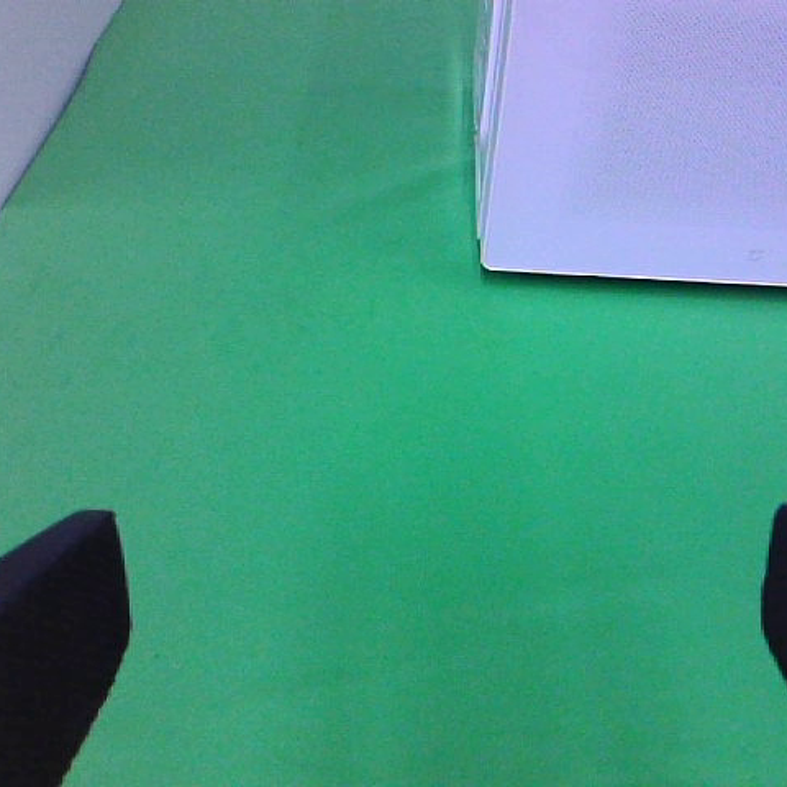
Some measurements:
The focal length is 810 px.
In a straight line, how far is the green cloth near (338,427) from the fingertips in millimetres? 311 mm.
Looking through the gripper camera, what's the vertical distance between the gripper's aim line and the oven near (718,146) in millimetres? Up: 24 mm.
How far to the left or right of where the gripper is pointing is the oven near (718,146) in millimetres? Right: 146 mm.
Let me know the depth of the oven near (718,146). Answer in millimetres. 429 mm.
